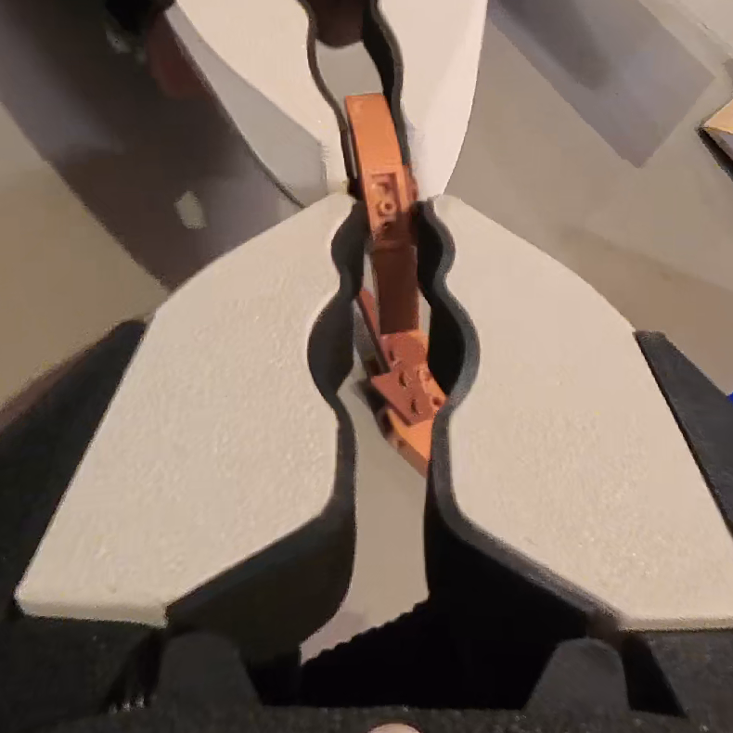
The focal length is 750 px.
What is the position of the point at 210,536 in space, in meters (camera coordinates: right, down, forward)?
(-0.014, 0.015, 0.073)

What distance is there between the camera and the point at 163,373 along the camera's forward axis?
0.089m

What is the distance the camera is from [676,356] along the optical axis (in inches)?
3.61

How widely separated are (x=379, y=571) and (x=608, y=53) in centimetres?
29.0

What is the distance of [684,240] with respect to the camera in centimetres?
32.1

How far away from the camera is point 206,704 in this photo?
0.202 feet

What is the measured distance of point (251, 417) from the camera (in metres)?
0.084

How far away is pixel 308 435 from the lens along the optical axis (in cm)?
8.2

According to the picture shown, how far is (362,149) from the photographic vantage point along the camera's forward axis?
138 millimetres

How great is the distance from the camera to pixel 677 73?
38.3cm

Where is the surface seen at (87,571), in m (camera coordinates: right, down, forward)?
(-0.025, 0.017, 0.071)

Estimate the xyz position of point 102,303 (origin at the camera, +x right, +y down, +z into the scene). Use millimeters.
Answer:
(-69, -19, 197)

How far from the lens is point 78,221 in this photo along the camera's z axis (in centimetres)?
20.2
